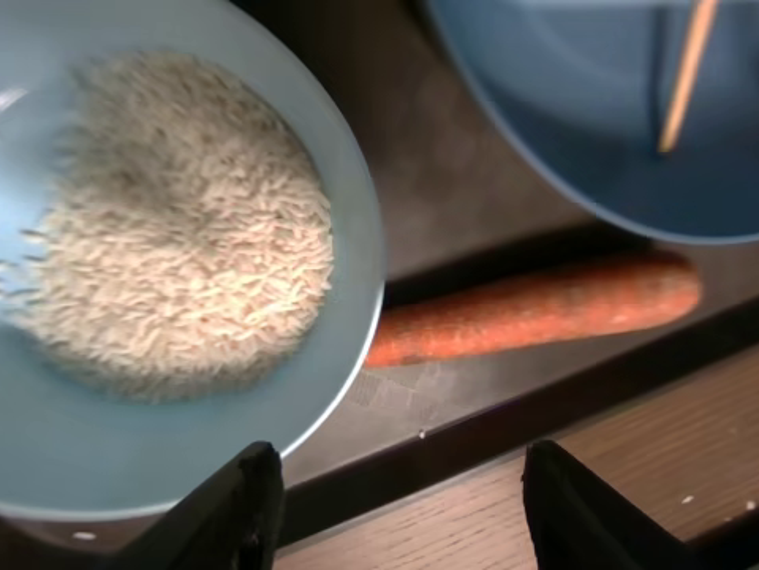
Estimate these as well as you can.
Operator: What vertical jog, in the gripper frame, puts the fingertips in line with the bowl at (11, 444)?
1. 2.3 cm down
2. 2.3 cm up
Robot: 1.
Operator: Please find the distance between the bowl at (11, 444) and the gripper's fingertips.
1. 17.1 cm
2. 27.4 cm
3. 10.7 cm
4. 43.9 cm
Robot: 3.
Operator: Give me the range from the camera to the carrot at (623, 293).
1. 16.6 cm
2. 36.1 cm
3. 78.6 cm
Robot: 1.
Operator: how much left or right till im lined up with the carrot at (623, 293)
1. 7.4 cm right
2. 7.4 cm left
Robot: 1.
